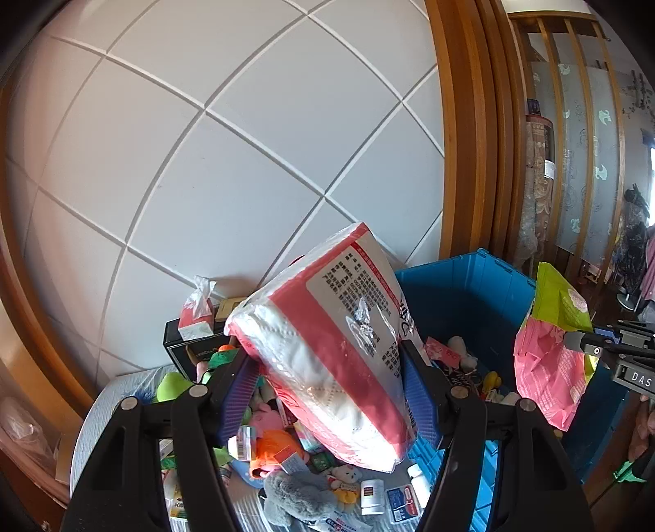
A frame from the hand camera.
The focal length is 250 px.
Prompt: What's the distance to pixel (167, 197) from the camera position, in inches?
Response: Roughly 21.2 in.

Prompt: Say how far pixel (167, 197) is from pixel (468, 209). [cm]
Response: I'd say 97.0 cm.

